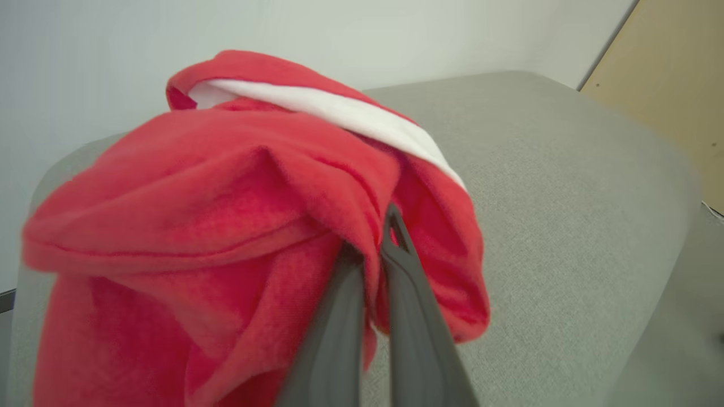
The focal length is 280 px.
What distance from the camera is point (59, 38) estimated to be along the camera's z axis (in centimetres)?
26.8

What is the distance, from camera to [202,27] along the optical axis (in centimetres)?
32.1

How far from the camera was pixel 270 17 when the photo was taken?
344 millimetres

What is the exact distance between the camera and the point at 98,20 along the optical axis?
0.891 ft

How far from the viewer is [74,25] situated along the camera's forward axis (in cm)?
26.6

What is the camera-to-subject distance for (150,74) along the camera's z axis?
13.11 inches

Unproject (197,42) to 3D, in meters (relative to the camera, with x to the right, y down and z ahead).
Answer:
(-0.199, -0.192, 0.329)

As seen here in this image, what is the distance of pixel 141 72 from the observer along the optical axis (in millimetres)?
327

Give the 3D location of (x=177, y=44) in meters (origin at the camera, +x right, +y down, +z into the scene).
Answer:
(-0.220, -0.187, 0.323)

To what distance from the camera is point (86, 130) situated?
1.144 feet

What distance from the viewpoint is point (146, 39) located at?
1.002 ft
